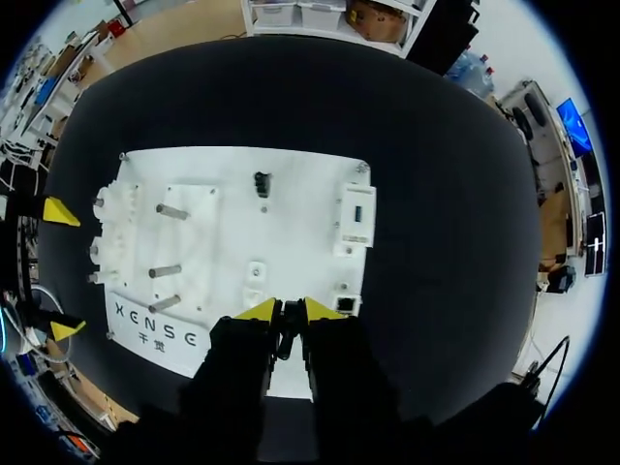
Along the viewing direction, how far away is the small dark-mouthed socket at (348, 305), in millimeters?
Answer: Maybe 154 mm.
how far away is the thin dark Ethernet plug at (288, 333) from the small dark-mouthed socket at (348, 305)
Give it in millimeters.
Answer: approx 77 mm
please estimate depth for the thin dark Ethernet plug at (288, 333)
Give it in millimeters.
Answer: About 92 mm from the camera.
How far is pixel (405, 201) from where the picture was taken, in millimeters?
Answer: 192 mm, roughly.
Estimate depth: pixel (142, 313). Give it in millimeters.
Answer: Maybe 163 mm.
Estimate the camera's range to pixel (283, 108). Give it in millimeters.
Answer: 197 mm.
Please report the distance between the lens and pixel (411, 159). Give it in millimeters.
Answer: Around 197 mm.
